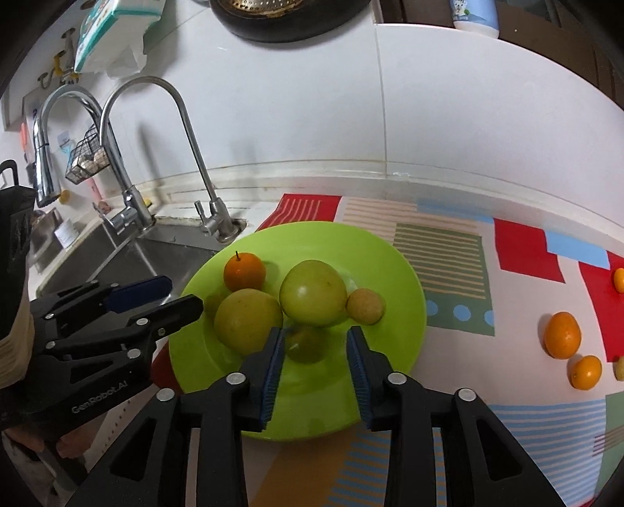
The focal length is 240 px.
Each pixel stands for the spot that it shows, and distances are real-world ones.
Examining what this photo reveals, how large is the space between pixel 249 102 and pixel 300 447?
394mm

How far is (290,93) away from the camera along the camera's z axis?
9.91 inches

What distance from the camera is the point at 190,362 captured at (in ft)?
0.526

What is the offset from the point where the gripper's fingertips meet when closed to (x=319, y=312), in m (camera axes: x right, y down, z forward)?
(0.001, -0.006, 0.032)

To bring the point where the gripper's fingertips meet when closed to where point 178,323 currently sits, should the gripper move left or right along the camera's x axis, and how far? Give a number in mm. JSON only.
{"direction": "left", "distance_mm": 84}

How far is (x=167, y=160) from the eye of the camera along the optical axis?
0.407 metres

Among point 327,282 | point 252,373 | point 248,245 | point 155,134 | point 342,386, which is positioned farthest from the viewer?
point 155,134

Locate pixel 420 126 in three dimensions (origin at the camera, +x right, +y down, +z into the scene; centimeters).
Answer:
(12.3, -16.7, 22.8)

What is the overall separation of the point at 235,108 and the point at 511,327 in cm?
43.3

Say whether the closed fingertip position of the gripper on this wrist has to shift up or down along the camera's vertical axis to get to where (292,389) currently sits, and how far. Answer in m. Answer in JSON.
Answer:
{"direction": "down", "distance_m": 0.045}

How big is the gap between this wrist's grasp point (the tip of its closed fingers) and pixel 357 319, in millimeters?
51

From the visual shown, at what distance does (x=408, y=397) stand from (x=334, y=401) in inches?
3.25

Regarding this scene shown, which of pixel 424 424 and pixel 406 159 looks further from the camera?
pixel 406 159

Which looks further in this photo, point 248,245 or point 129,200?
point 129,200

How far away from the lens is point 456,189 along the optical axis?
25.0cm

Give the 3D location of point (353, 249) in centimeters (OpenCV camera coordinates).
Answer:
(3.7, -1.8, 23.2)

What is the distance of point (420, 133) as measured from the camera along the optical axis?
0.235 metres

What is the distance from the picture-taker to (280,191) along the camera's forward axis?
0.353m

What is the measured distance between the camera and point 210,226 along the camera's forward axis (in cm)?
30.2

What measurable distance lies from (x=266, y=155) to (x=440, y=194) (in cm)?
25.7

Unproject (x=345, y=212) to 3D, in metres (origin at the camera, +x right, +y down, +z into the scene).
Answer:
(0.038, -0.070, 0.295)

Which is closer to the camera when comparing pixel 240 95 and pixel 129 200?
pixel 240 95

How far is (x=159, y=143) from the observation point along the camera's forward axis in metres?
0.379

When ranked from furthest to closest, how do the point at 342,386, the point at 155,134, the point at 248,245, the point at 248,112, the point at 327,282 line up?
the point at 155,134 > the point at 248,112 > the point at 248,245 > the point at 327,282 > the point at 342,386

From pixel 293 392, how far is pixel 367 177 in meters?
0.263

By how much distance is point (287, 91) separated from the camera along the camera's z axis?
0.251 m

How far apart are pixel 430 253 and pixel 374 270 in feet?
0.241
